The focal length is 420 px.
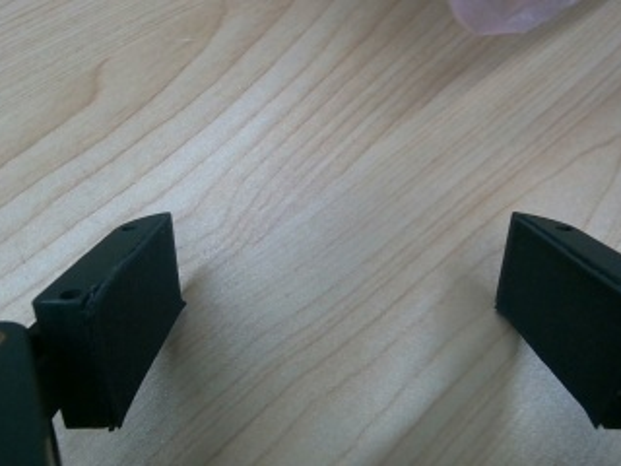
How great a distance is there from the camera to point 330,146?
0.422ft

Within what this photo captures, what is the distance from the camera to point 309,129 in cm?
13.1

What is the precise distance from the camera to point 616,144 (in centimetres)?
13.0

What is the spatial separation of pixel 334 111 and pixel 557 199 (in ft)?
0.233

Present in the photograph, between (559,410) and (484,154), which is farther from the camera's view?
(484,154)

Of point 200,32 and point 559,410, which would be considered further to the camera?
point 200,32

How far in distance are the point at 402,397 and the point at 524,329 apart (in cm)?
3.2

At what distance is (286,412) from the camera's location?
9.7 centimetres

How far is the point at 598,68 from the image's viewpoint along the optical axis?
0.471 ft

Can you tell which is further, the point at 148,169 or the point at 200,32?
the point at 200,32

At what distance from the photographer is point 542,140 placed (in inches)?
5.17

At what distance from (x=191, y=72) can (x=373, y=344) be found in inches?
4.15

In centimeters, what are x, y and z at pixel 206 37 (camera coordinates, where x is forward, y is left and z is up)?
(14.8, 3.7, 6.9)

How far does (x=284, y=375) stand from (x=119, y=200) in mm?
68

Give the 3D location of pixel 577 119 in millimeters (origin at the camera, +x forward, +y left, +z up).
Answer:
(135, -85, 36)

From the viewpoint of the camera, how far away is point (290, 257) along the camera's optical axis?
0.371ft

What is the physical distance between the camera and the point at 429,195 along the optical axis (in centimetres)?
12.2

